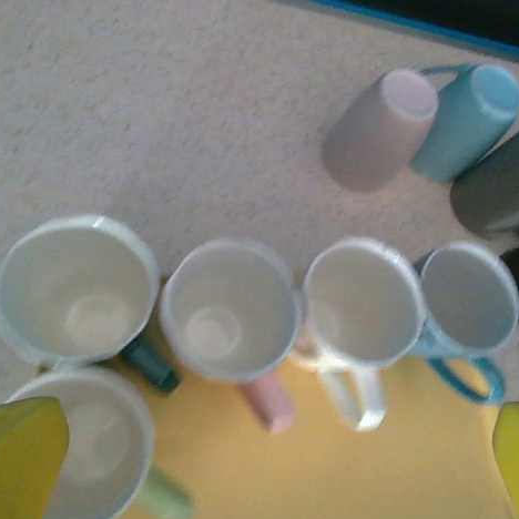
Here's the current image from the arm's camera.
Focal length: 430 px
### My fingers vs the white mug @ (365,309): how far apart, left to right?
right 6.0 cm

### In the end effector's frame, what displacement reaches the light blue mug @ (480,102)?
right 17.7 cm; up 2.9 cm; forward 34.0 cm

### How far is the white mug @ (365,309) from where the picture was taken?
~30.5 cm

